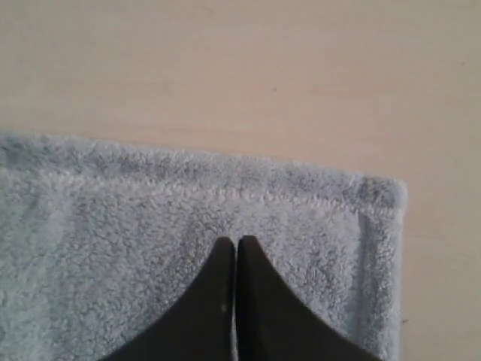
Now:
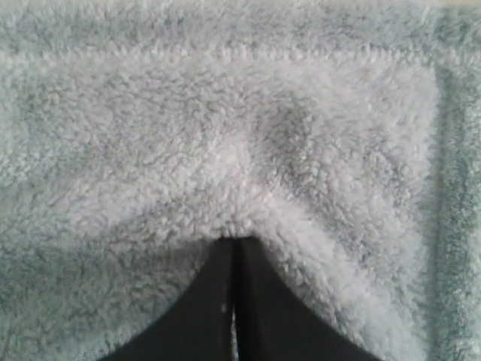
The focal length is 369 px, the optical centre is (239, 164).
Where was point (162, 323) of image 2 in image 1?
on the gripper
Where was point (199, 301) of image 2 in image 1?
on the gripper
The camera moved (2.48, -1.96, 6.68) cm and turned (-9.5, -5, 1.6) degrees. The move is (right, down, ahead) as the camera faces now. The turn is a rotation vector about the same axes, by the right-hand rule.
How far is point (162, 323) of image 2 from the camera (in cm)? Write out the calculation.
Same point in image 1: it moves with the camera, so can't triangulate
Depth ≈ 7.1 cm
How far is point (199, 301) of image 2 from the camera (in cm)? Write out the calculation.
Same point in image 1: it moves with the camera, so can't triangulate
Depth ≈ 7.9 cm
